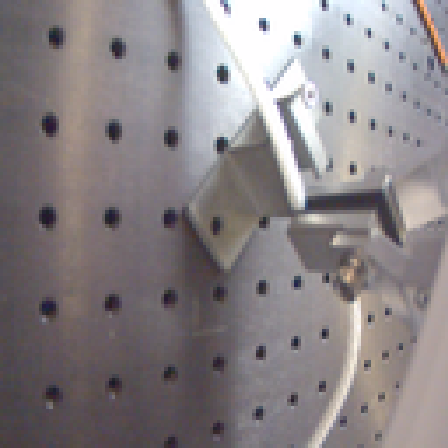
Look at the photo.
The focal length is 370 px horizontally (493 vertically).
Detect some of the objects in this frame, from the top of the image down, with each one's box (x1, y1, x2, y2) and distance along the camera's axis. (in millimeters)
- white cable: [203, 0, 304, 210], 135 mm
- metal bracket: [186, 60, 329, 270], 163 mm

